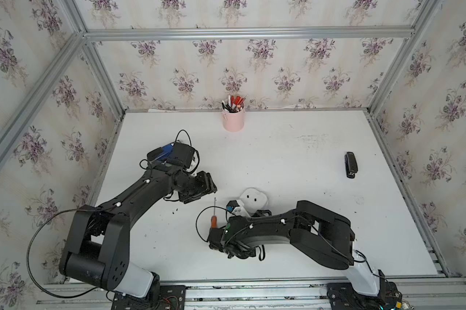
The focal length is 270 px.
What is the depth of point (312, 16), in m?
0.953
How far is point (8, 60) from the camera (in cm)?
67.3
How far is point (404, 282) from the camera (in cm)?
77.8
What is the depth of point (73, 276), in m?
0.440
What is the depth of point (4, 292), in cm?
65.2
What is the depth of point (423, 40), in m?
0.956
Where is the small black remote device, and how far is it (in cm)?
(351, 166), 99.6 cm
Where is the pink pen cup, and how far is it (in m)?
(232, 122), 1.140 m
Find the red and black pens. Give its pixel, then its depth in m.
(234, 104), 1.111 m
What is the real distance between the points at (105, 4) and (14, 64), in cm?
35.5
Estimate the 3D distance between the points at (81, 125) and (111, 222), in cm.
66.3
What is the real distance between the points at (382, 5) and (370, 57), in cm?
21.0
